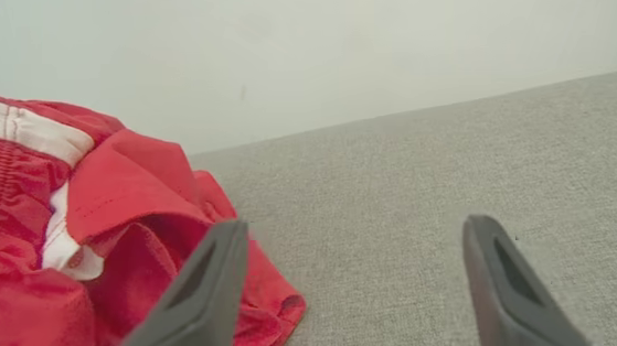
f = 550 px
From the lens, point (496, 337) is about 3.2 in away.
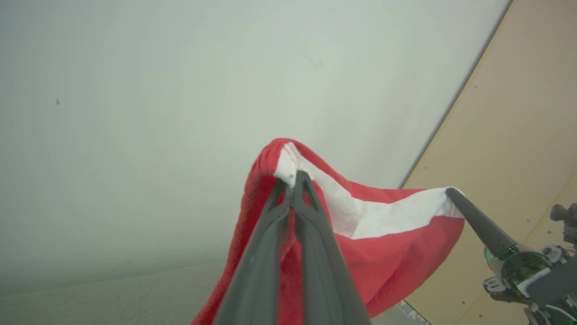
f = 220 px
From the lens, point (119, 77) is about 14.1 in away.
